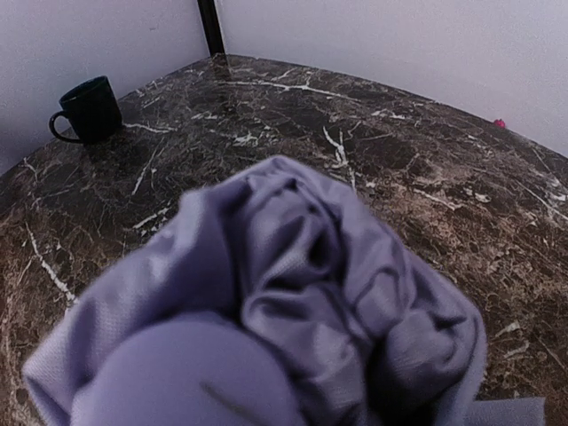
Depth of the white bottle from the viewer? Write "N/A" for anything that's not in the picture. N/A
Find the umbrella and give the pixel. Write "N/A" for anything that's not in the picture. N/A
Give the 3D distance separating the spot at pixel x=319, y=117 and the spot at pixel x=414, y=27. 21.3 centimeters.
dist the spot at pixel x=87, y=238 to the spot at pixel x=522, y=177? 45.8 centimeters.
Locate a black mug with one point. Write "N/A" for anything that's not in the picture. x=89, y=108
